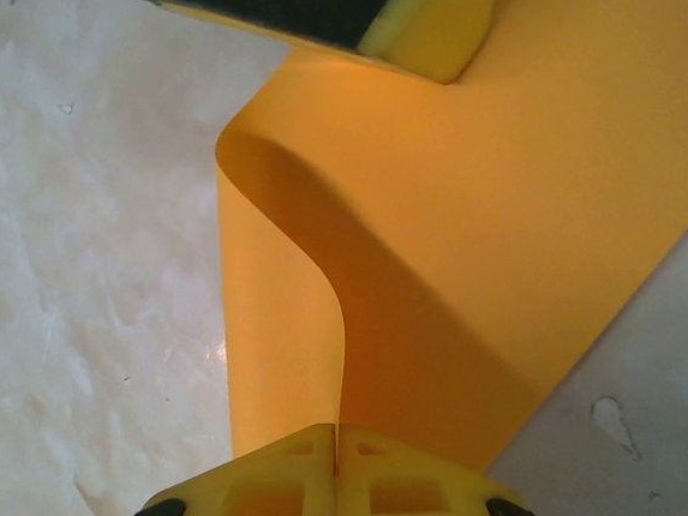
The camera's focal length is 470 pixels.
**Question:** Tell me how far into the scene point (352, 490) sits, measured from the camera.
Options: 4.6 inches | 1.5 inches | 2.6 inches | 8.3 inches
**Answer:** 2.6 inches

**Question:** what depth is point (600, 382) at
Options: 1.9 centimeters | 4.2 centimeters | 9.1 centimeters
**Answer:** 9.1 centimeters

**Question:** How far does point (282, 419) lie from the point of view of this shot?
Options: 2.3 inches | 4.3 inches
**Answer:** 4.3 inches

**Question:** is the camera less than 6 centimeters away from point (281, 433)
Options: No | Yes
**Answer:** No

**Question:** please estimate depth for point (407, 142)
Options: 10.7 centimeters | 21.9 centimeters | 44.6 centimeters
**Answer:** 10.7 centimeters

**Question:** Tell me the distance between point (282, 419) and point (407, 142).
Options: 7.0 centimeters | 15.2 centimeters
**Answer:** 7.0 centimeters

